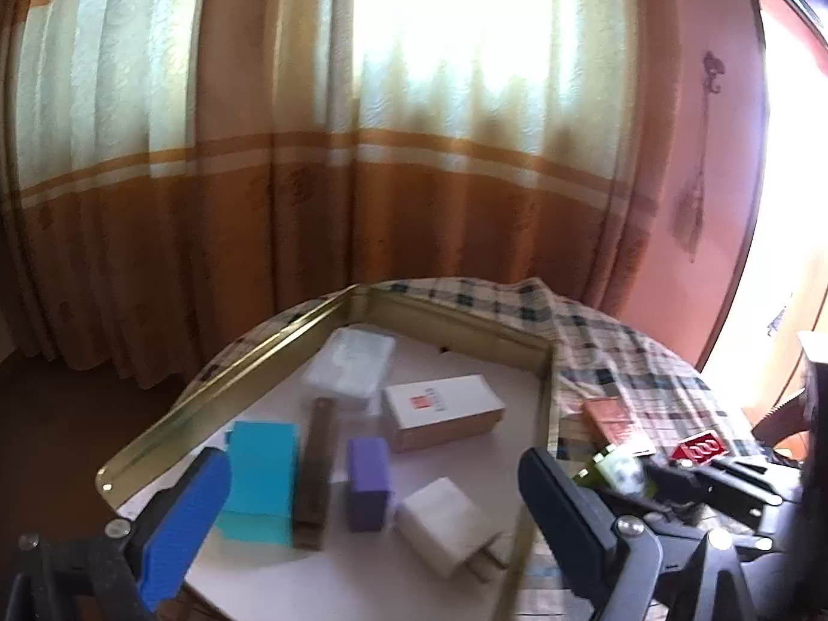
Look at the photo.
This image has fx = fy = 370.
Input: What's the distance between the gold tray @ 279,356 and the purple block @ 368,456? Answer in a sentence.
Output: Taking depth into account, the gold tray @ 279,356 and the purple block @ 368,456 are 4.8 inches apart.
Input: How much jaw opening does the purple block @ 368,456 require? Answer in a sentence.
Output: The purple block @ 368,456 is roughly 0.8 inches across.
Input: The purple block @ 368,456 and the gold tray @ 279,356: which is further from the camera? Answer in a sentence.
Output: Of the purple block @ 368,456 and the gold tray @ 279,356, the one farther from the camera is the gold tray.
